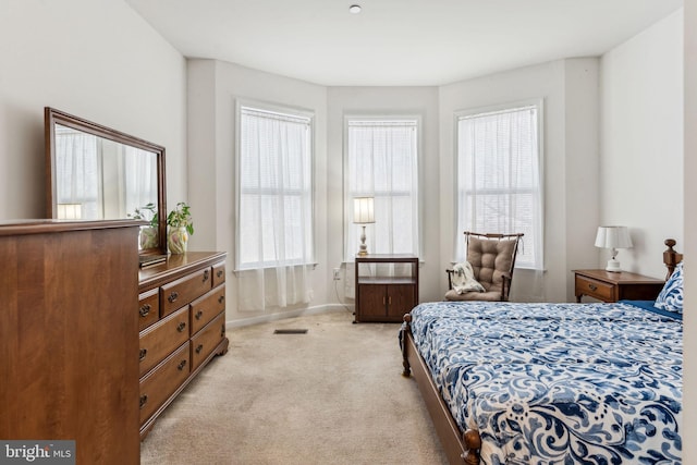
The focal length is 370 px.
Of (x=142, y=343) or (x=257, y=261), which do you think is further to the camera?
(x=257, y=261)

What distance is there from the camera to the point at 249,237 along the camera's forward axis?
166 inches

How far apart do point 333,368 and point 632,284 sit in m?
2.58

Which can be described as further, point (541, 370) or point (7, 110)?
point (7, 110)

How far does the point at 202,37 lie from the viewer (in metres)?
3.45

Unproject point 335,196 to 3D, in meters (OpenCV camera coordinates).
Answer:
(-0.16, -0.46, 4.71)

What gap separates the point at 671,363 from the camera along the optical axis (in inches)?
62.9

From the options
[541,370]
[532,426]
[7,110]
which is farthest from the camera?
[7,110]

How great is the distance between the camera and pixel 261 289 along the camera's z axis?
4.21 m

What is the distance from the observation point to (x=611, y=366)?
1.57m

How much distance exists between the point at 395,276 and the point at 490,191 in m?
1.53

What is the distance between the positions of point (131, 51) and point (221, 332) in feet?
7.92

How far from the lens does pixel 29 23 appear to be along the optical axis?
6.51ft

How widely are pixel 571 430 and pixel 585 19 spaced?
340cm

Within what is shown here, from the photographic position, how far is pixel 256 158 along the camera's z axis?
4207 mm

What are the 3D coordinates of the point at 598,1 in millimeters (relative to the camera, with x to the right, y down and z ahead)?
(1969, -1819, 2928)

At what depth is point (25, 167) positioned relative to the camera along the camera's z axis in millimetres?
2035

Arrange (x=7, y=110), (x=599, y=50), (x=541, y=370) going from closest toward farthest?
(x=541, y=370) < (x=7, y=110) < (x=599, y=50)

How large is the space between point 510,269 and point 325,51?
9.71 ft

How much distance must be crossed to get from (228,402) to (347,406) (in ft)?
2.58

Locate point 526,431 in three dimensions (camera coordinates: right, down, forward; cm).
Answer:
(61, 68, 127)

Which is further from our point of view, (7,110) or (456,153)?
(456,153)

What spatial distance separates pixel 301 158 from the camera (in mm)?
4500
